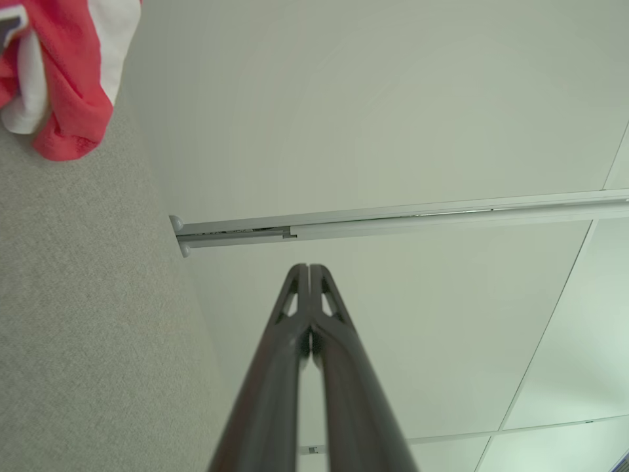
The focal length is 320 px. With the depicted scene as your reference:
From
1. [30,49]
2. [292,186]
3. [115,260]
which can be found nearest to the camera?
[30,49]

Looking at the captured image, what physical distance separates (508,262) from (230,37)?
2.331ft

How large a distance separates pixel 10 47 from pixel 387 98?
514 millimetres

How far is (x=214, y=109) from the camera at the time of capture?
547 millimetres

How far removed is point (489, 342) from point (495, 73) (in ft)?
2.146

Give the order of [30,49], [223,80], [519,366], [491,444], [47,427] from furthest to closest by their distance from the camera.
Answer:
[491,444], [519,366], [223,80], [47,427], [30,49]

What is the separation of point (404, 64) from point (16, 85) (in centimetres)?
51.9

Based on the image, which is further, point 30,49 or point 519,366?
point 519,366

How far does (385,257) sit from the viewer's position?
700 mm

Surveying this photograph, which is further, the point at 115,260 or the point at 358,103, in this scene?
the point at 358,103

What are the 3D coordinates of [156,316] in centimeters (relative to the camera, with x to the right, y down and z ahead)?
(-14.6, 7.5, 30.0)

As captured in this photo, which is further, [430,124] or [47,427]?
[430,124]

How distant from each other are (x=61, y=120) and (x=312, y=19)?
449 mm

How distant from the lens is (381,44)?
1.633 feet

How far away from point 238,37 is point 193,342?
17.88 inches

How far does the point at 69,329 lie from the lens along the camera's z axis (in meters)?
0.188

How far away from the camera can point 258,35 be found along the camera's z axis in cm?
49.2

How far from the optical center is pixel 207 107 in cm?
54.6

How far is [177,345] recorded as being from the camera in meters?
0.344

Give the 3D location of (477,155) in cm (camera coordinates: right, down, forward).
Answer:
(30.4, -15.0, 59.0)

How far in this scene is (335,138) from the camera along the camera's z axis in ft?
1.875

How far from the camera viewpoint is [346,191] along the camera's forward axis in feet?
2.049

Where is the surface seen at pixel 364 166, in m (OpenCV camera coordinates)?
(0.094, -0.130, 0.599)
